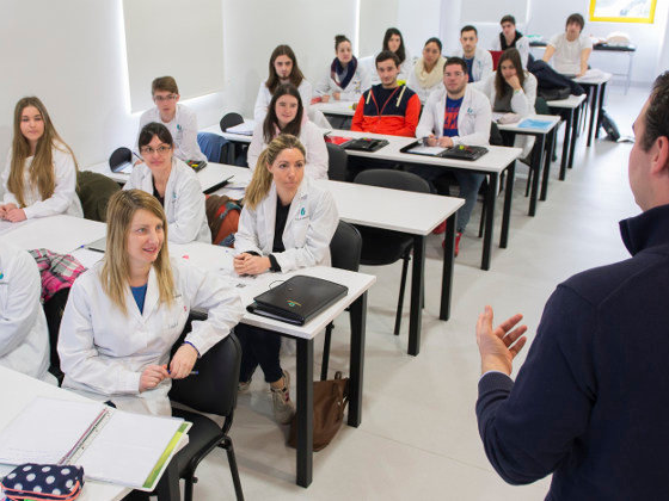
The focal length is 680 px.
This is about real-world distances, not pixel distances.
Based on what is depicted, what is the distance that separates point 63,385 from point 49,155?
2.23m

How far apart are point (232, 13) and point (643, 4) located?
874cm

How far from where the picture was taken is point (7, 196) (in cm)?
415

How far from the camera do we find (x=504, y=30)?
29.6 feet

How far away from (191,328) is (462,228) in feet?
10.9

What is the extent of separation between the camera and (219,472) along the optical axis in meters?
2.90

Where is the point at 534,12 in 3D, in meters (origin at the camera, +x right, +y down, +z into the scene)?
(3.68, -4.42, 13.00)

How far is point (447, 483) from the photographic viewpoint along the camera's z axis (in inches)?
115

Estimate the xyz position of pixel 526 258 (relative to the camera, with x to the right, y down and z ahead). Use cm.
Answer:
(145, 6, 534)

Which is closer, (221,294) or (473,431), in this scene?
(221,294)

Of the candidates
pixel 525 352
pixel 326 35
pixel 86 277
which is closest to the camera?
pixel 86 277

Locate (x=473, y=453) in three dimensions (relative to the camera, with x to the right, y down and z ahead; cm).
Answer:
(62, 91, 310)

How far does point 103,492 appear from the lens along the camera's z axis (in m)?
1.63

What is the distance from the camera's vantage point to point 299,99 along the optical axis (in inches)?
190

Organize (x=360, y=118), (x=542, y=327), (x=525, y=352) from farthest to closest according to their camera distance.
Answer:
(x=360, y=118)
(x=525, y=352)
(x=542, y=327)

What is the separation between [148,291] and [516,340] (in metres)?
1.43

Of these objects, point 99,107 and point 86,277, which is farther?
point 99,107

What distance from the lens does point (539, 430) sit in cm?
110

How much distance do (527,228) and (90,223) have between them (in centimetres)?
372

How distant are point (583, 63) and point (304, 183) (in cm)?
627

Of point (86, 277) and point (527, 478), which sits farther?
point (86, 277)

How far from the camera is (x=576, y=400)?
3.54ft

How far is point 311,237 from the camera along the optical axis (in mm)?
3329
